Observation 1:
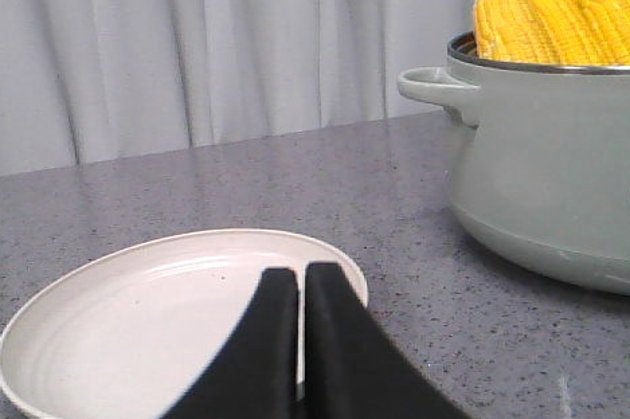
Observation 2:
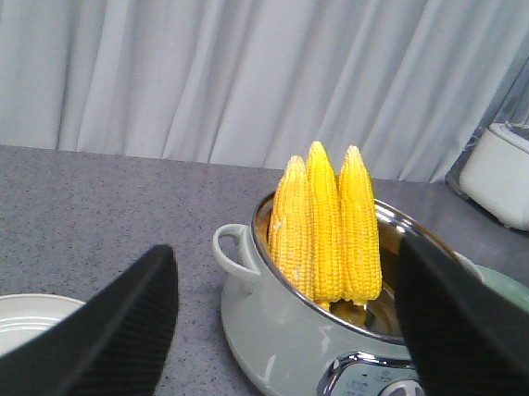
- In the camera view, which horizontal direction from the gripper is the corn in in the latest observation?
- Right.
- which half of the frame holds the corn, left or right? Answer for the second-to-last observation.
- Right.
